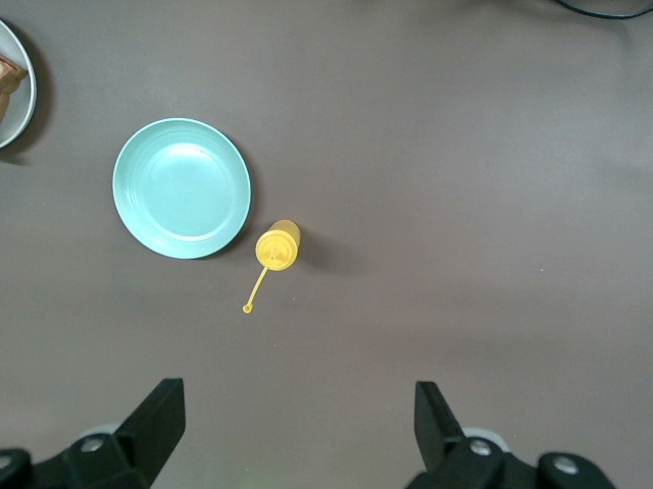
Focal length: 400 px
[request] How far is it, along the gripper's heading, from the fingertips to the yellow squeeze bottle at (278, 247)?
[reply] About 28.6 cm.
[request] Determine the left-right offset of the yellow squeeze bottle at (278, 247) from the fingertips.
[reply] 4.4 cm to the left.
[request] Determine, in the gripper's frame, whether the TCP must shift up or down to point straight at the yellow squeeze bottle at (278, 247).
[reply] Up.
